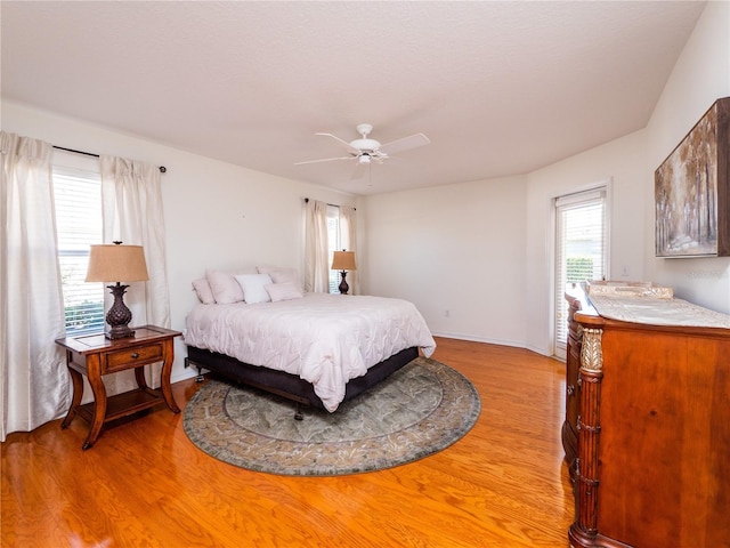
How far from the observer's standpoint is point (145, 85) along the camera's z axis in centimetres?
219

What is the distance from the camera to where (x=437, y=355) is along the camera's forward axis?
4281mm

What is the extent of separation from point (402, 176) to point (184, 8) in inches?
133

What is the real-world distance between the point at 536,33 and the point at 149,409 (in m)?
3.88

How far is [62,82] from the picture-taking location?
2.17 meters

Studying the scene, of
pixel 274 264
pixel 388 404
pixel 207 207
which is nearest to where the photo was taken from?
pixel 388 404

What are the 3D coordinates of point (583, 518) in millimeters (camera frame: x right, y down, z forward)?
(932, 1044, 1371)

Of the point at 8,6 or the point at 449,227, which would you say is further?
the point at 449,227

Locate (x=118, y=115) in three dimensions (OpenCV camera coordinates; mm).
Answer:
(-2051, -1312, 2668)

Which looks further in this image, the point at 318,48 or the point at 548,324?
the point at 548,324

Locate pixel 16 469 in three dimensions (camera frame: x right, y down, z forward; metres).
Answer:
(-2.14, 1.20, 1.97)

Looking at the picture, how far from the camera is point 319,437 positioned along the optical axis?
2.33 meters

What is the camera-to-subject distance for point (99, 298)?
291 cm

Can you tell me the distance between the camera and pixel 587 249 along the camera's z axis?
3701 millimetres

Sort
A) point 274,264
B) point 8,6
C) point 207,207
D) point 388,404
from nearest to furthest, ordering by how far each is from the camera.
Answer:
point 8,6 < point 388,404 < point 207,207 < point 274,264

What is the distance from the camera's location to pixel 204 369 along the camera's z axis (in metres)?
3.57

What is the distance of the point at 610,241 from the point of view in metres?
3.23

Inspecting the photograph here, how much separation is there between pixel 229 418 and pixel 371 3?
2.91 metres

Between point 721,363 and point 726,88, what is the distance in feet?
3.88

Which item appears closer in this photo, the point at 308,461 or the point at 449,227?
the point at 308,461

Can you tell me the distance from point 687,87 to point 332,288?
4552mm

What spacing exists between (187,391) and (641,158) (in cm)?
485

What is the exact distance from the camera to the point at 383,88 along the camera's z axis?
221 cm
